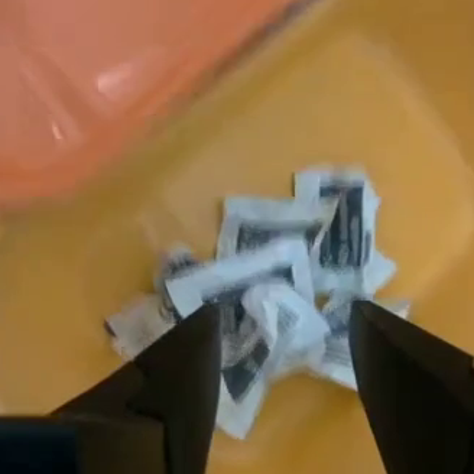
[request] Based on this wrist cam shot, is the orange bin at <36, 64> left of where the TCP is now? Return a boolean.
[reply] true
[request] From the hand camera, give the orange bin at <36, 64>'s vertical offset from the gripper centerline. Give it in inches. Reply in plain English.
[reply] Should be 2.2 inches up.
[request] What forward distance along the gripper's axis separates the fingertips from the orange bin at <36, 64> (inches)? Reply in plain English.
[reply] Around 3.1 inches forward.
